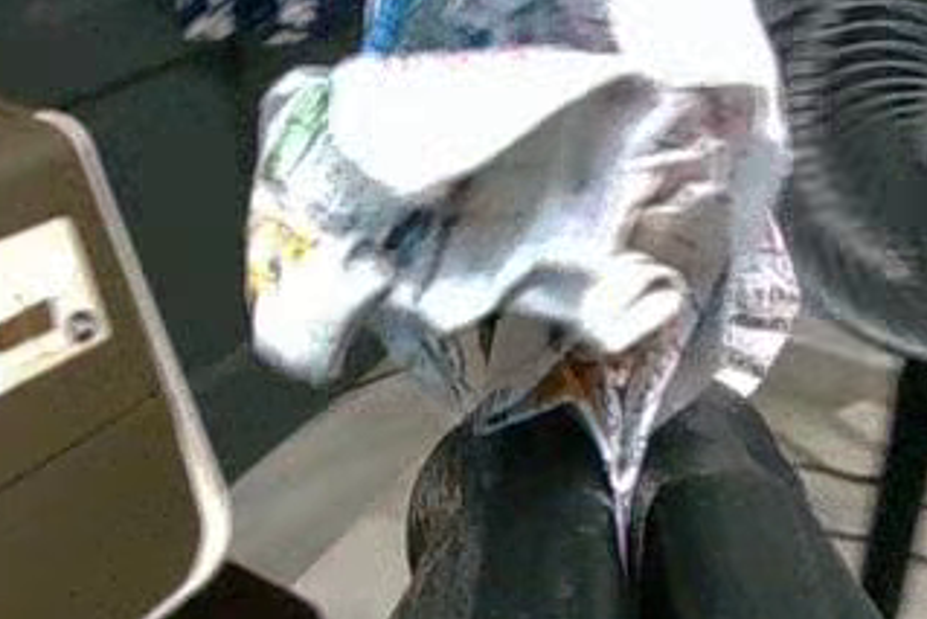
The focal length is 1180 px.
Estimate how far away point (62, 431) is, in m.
0.421
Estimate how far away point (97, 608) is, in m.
0.441
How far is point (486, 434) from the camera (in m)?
0.076
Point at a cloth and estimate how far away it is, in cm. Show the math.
Position in the image: (530, 184)
Opposite edges: (283, 82), (774, 82)
Apparent size = 774 − 283 = 491 px
Real size ≈ 3.2 cm
Distance from the camera = focal length × real size ÷ apparent size = 1180 × 3.2 ÷ 491 = 7.7 cm
